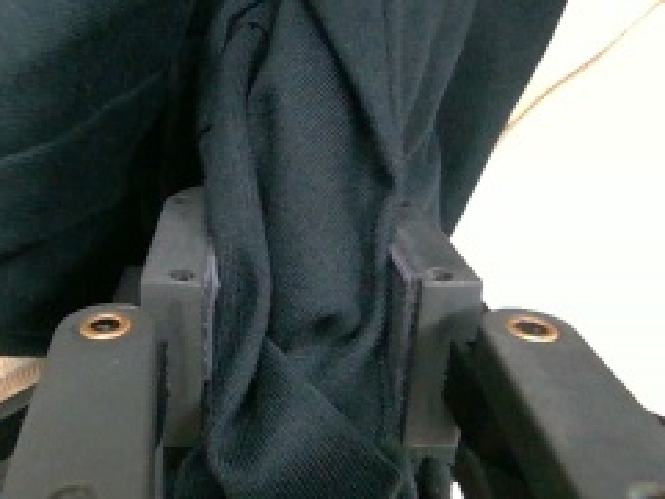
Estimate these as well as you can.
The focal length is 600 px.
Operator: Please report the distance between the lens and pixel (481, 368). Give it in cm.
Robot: 7.0 cm
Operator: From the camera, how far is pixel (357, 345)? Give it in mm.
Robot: 85 mm
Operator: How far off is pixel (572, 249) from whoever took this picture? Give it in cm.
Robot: 19.6 cm
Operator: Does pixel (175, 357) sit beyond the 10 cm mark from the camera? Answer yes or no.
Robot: no
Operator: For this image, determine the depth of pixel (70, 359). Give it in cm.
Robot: 5.9 cm
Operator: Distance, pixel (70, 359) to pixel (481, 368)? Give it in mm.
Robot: 45 mm
